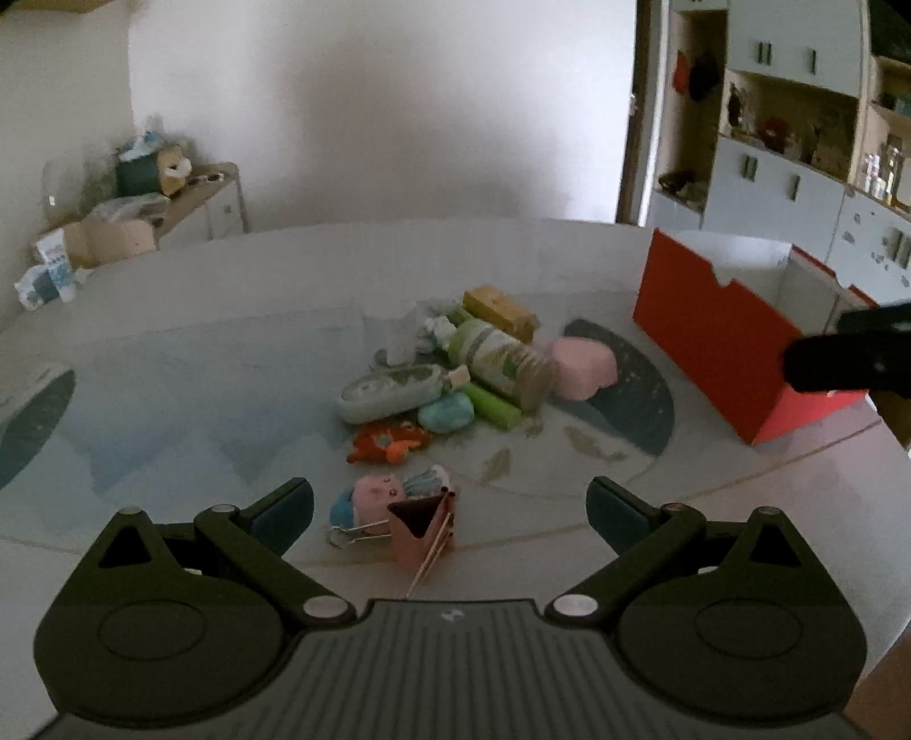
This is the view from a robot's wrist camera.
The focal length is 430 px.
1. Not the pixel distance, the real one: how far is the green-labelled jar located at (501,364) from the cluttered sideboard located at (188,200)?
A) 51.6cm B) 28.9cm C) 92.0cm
C
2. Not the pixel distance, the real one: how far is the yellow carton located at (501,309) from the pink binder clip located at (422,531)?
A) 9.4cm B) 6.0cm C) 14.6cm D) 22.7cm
D
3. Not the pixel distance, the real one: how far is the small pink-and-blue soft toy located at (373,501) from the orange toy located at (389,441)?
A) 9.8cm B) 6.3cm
B
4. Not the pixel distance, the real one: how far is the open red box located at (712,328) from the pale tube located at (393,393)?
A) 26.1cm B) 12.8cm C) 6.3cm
A
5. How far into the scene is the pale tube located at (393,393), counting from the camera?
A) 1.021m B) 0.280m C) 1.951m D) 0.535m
B
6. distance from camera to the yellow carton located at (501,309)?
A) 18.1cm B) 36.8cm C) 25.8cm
B
